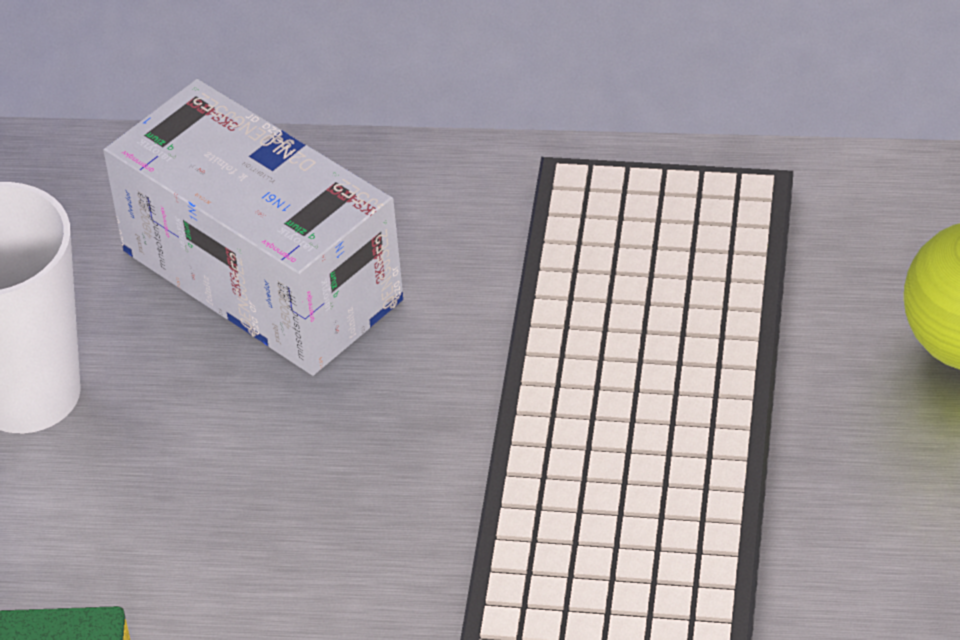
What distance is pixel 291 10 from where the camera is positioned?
2935mm

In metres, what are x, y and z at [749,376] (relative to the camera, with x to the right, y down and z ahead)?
(0.129, 0.027, 1.485)

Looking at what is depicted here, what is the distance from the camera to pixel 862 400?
4.900 ft

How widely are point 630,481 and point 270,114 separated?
4.730 ft

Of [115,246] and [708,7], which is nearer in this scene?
[115,246]

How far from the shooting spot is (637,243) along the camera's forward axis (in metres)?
1.55

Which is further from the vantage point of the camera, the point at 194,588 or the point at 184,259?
the point at 184,259

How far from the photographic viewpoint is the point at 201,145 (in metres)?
1.53

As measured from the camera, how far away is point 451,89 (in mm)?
2849

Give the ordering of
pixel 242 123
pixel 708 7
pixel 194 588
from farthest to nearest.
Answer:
pixel 708 7 > pixel 242 123 > pixel 194 588

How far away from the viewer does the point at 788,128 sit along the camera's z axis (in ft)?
9.16

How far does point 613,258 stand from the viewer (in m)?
1.55

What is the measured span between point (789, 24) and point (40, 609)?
162.3 centimetres

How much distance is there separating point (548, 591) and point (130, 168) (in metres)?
0.31

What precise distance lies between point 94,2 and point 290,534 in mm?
1579

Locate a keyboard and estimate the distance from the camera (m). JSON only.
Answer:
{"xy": [635, 407], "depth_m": 1.479}

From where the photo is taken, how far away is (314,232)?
1485 millimetres

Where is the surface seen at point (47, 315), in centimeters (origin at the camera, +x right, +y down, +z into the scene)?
(-20.2, -0.2, 144.8)
